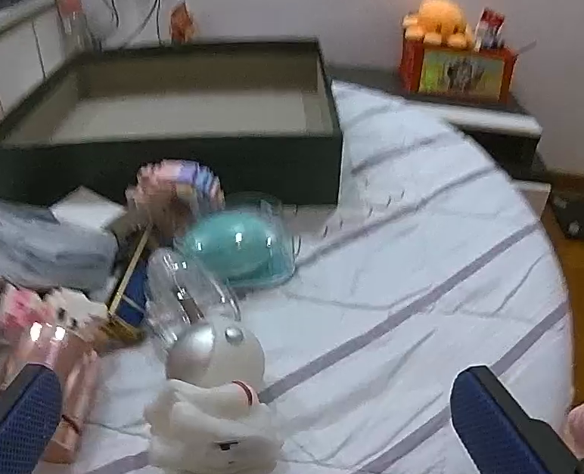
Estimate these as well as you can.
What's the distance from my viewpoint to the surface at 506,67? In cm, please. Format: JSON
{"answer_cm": 121}
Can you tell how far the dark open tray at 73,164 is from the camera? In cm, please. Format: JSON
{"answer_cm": 30}
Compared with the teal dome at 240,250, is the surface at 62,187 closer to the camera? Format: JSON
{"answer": false}
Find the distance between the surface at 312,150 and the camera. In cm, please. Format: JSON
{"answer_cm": 30}
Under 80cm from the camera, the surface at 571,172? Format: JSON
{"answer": false}
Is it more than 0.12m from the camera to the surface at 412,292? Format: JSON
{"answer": true}
